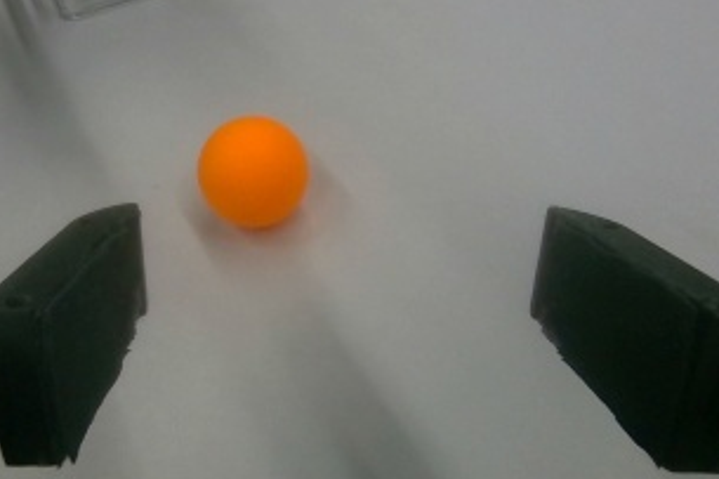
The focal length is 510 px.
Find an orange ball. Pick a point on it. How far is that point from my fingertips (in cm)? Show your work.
Where the fingertips would meet: pixel (331, 228), depth ≈ 11.2 cm
Orange ball: pixel (253, 159), depth ≈ 17.4 cm
Forward = object depth - fingertip depth = 17.4 - 11.2 = 6.2 cm
Right of the fingertips ≈ -2.2 cm
Down from the fingertips ≈ -2.0 cm
Total distance = sqrt(forward^2 + right^2 + down^2) = sqrt(6.2^2 + (-2.2)^2 + (-2.0)^2) = 6.9 cm
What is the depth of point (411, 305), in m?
0.179
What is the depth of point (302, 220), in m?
0.202
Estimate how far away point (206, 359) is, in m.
0.168
